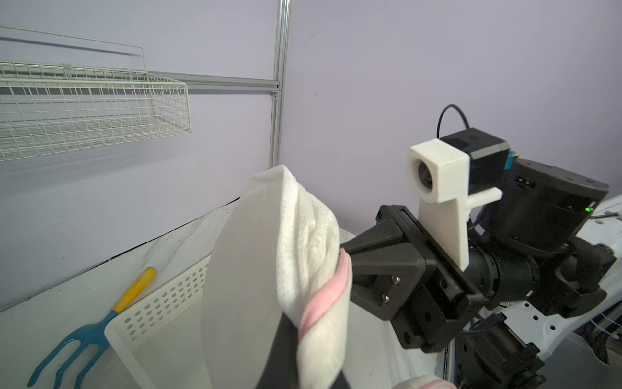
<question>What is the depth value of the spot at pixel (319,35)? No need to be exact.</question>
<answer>666 millimeters</answer>
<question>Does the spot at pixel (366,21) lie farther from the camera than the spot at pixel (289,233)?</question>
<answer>yes</answer>
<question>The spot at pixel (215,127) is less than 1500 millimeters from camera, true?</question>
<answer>yes</answer>
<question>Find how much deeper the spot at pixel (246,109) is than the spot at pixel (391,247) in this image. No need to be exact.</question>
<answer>554 millimeters</answer>
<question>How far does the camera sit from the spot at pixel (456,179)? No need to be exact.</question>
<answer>132 millimeters</answer>
